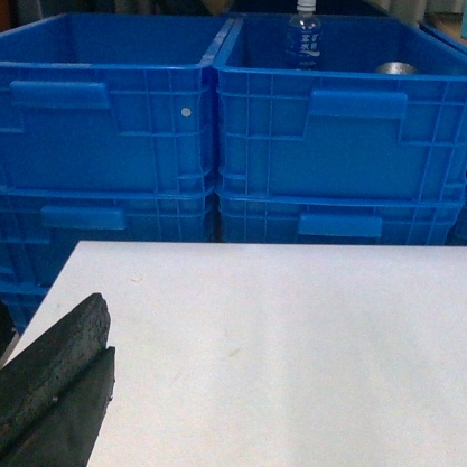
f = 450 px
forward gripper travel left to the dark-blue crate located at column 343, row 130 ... 0.41 meters.
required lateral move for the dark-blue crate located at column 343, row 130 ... Right.
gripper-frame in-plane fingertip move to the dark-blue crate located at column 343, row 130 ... Right by 0.09 meters; down by 0.12 meters.
